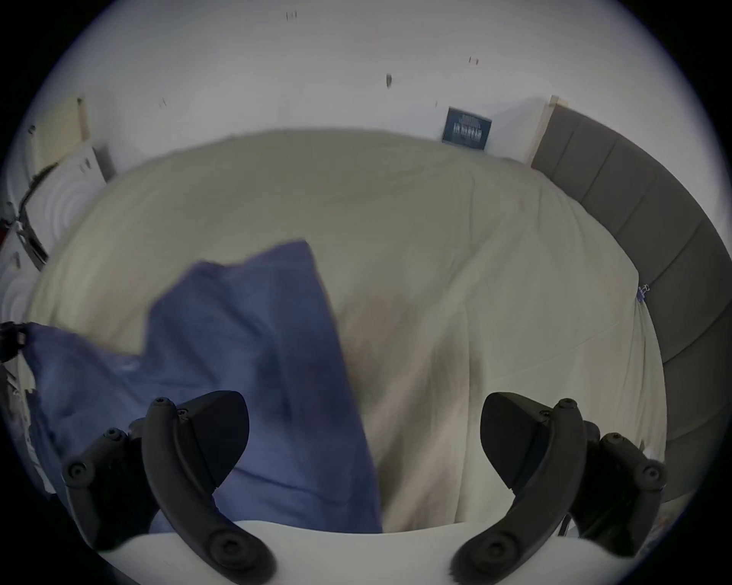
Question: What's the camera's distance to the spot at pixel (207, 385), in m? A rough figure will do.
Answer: 0.12

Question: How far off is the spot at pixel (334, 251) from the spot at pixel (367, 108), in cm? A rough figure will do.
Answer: 68

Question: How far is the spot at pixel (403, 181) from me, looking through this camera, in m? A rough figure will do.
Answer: 0.31

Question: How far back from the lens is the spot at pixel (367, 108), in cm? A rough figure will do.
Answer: 56

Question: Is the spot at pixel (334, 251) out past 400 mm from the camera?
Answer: No

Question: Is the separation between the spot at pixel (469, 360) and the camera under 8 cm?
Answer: No

